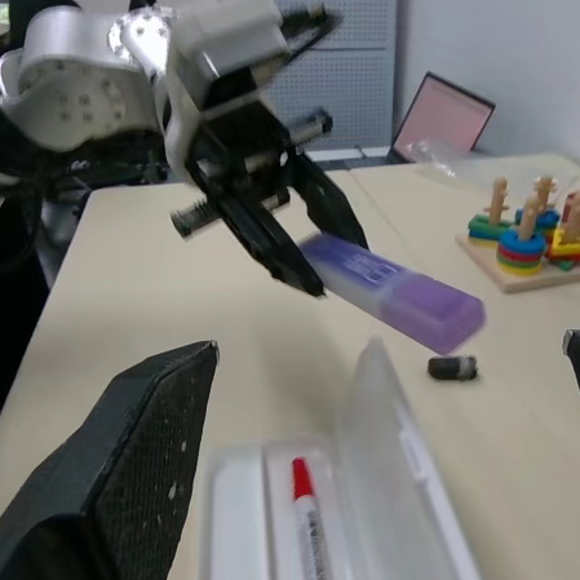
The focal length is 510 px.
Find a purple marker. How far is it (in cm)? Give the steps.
Pixel: (424, 308)
Opposite edges: (377, 318), (399, 267)
Span in the image = √((399 − 377)² + (318 − 267)²) = 56 px
True span ≈ 2.6 cm
Distance from the camera = focal length × true span ÷ span in the image = 510 × 2.6 ÷ 56 = 23.7 cm
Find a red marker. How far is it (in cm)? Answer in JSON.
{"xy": [309, 526], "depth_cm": 29.5}
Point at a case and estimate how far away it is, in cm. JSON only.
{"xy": [426, 556], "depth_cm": 21.8}
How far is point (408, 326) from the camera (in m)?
0.223
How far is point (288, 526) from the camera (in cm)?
30.0
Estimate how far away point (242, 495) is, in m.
0.319
